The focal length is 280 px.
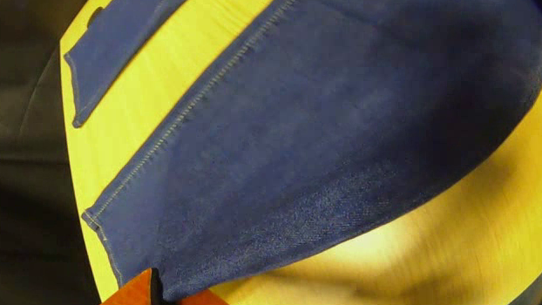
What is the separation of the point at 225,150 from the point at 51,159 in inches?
27.44

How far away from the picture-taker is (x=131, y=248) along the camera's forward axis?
207mm

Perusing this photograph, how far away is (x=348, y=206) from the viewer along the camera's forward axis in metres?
0.142

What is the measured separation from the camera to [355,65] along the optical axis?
16.3 centimetres

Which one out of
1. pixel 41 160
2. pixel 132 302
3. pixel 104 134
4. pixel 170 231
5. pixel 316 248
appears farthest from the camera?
pixel 41 160

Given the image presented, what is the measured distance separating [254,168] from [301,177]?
0.110 feet

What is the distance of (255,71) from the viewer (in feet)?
0.636

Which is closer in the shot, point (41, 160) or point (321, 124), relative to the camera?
point (321, 124)

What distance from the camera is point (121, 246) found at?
0.697 feet

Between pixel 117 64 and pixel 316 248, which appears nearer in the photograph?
pixel 316 248

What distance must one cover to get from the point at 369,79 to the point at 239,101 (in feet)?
0.304

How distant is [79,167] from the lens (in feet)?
0.922

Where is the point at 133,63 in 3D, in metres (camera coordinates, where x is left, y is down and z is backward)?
(0.150, -0.121, -0.278)

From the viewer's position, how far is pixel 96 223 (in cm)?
23.3

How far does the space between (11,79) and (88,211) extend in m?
0.430

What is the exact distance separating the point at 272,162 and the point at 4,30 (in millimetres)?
522

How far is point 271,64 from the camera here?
0.622ft

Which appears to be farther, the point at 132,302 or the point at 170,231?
the point at 170,231

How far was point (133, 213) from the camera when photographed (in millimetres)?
217

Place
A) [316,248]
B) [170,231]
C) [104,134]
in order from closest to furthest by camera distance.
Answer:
[316,248] → [170,231] → [104,134]

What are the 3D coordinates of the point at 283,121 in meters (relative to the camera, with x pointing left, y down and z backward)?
(-0.009, -0.022, -0.176)

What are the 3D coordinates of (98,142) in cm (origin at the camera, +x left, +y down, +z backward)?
(19.4, -1.5, -27.4)

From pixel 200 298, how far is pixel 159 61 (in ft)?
0.820
